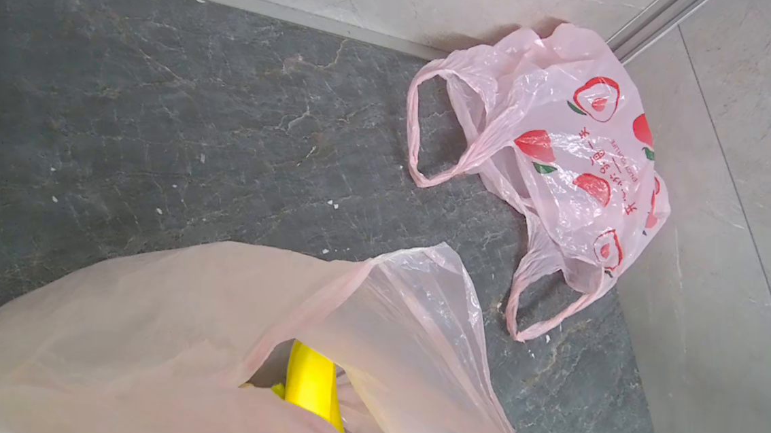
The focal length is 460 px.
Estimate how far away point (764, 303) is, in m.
0.620
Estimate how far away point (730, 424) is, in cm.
66.0
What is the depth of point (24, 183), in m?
0.355
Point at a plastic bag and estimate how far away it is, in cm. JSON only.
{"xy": [542, 96], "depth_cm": 60.3}
